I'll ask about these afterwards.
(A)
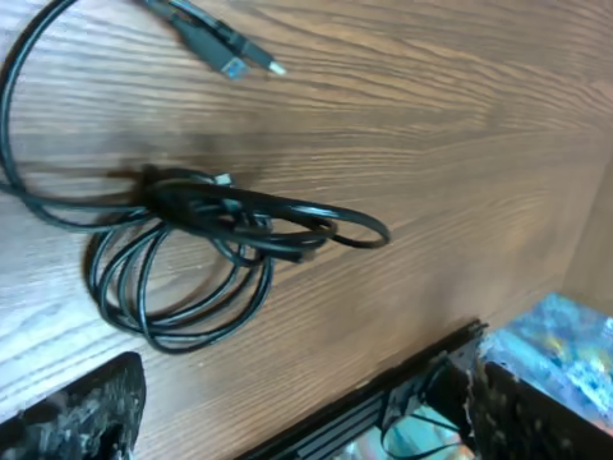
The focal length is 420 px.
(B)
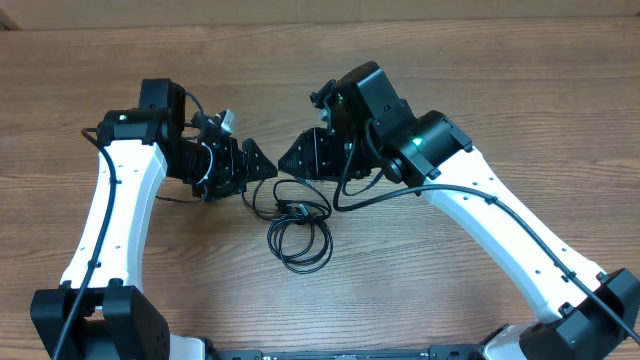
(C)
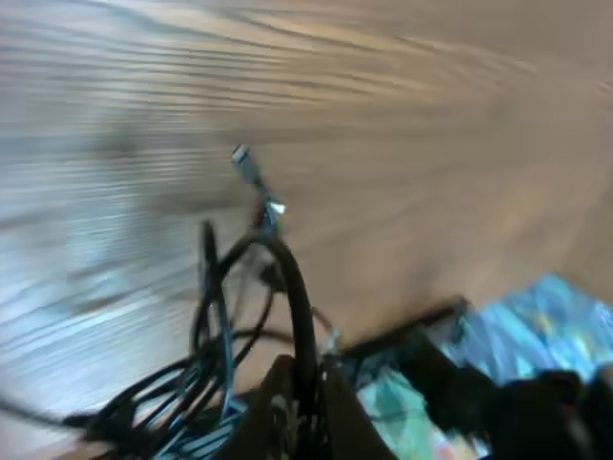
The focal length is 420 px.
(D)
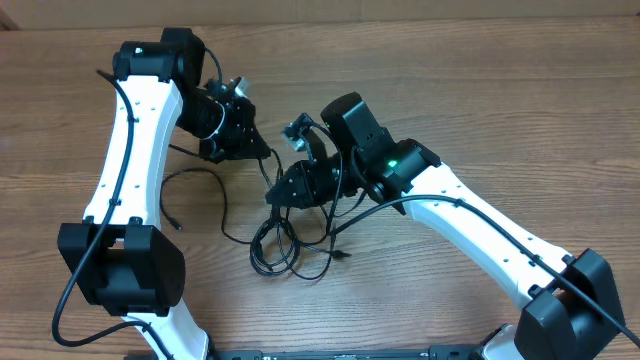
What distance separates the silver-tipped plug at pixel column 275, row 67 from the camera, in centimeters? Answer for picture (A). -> 25.6
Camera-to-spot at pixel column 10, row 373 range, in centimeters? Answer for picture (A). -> 22.6
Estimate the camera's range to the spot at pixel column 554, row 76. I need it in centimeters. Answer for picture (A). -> 52.2
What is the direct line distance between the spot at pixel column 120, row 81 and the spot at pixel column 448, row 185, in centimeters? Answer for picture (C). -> 36.5
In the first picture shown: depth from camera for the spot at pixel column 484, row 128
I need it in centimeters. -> 45.7
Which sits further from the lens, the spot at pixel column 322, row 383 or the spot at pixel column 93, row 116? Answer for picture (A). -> spot at pixel column 322, row 383
